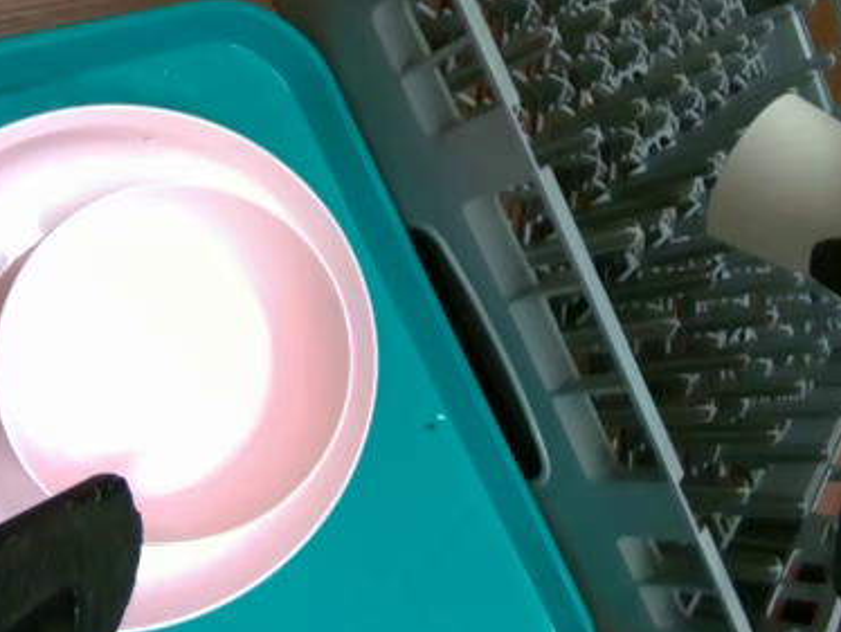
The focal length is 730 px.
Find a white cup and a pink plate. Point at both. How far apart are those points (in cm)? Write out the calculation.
White cup: pixel (815, 185), depth ≈ 32.0 cm
Pink plate: pixel (176, 365), depth ≈ 28.3 cm
Difference across the image ≈ 27.4 cm
Depth difference = 32.0 − 28.3 = 3.7 cm
Distance = √(difference across the image² + depth difference²) = √(27.4² + 3.7²) = 27.6 cm
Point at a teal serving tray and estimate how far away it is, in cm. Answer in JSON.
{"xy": [426, 576], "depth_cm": 34.9}
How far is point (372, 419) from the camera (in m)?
0.344
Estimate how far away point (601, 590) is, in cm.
39.3
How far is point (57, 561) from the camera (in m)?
0.078
